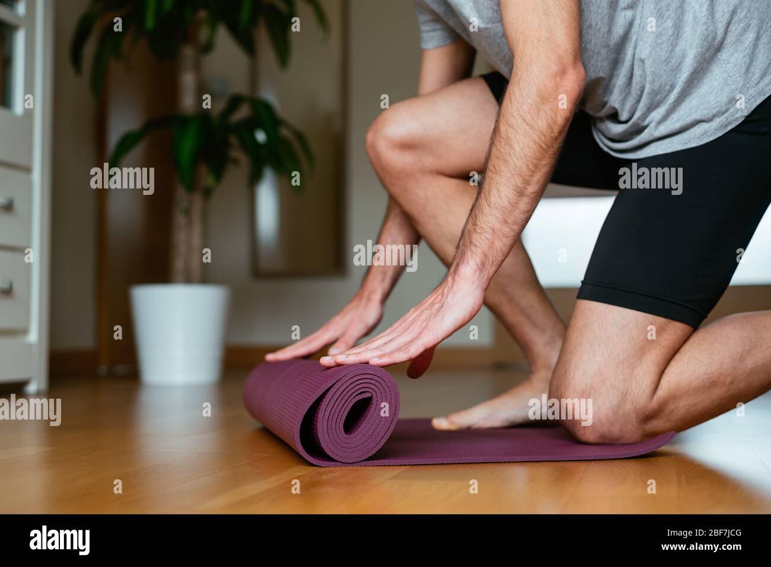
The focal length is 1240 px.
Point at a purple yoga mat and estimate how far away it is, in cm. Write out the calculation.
Position in the image: (376, 433)
Opposite edges: (244, 397), (660, 446)
Span in the image = √((660 - 244)² + (446 - 397)²) = 419 px
Actual span ≈ 54.3 cm
Depth = focal length × actual span / span in the image = 1240 × 54.3 / 419 = 160.7 cm
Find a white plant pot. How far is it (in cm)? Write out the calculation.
Position in the image: (179, 332)
Opposite edges: (179, 284), (179, 384)
Span in the image = 384 - 284 = 100 px
Actual span ≈ 24.8 cm
Depth = focal length × actual span / span in the image = 1240 × 24.8 / 100 = 307.5 cm
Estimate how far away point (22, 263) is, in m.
2.645
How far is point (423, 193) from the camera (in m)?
1.883
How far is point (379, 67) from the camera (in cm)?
393.6
